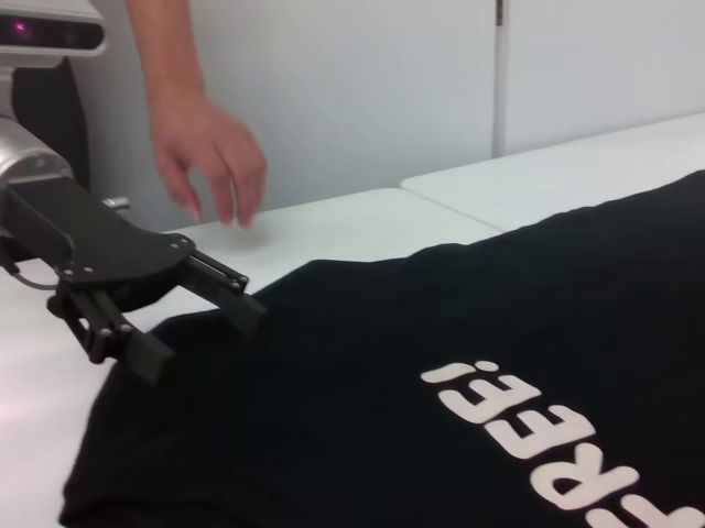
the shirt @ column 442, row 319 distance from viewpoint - 481 millimetres
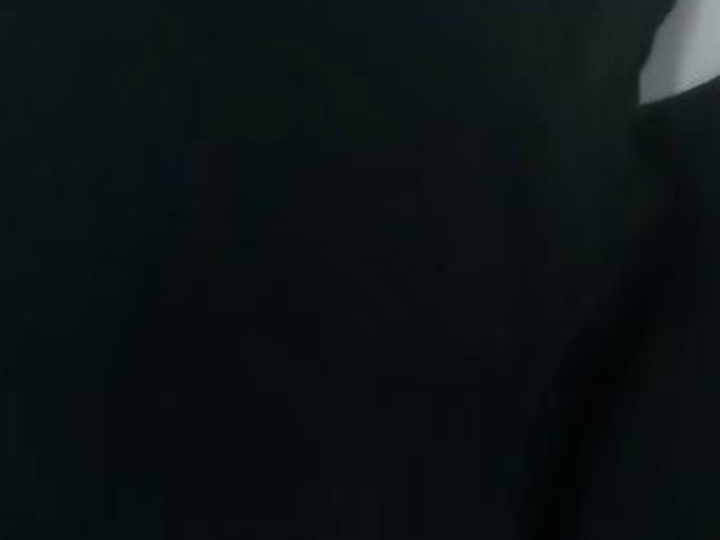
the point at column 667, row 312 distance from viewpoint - 223 millimetres
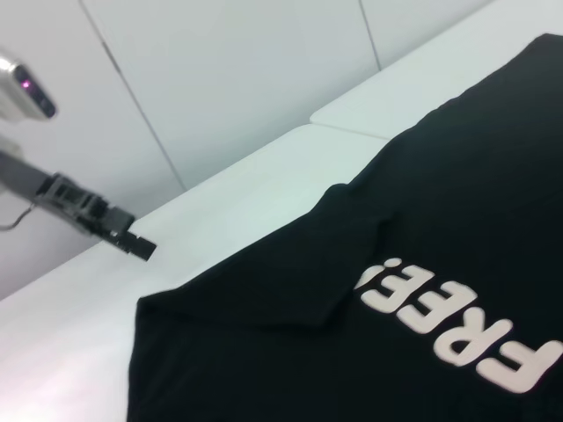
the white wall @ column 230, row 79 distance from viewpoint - 835 millimetres
